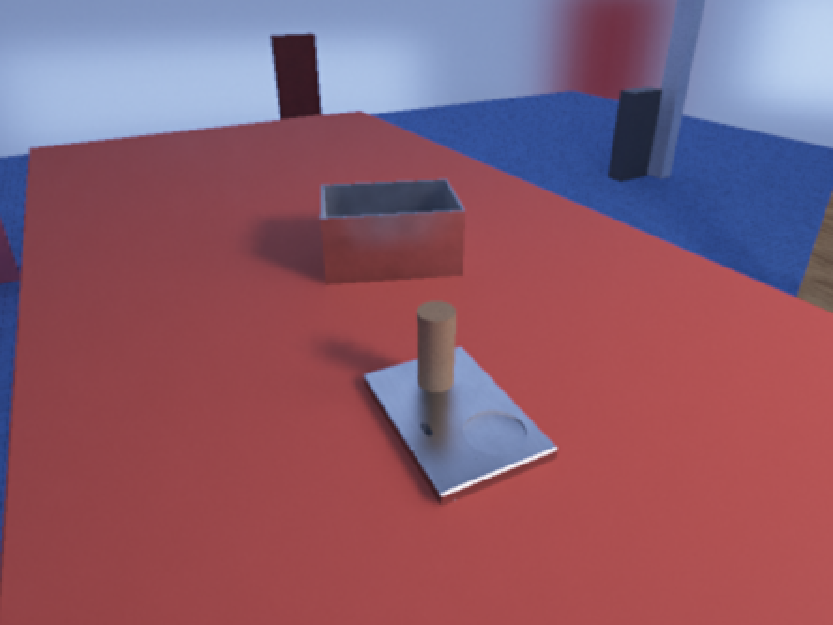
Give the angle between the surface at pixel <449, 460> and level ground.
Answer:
around 0°
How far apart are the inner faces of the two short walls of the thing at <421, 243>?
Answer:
around 134 mm
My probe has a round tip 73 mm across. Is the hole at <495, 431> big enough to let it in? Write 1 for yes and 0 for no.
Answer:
0
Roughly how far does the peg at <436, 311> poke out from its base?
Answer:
around 60 mm
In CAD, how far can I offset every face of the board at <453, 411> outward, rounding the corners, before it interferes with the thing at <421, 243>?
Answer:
around 137 mm
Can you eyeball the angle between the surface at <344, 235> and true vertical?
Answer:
around 0°
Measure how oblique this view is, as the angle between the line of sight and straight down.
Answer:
around 59°
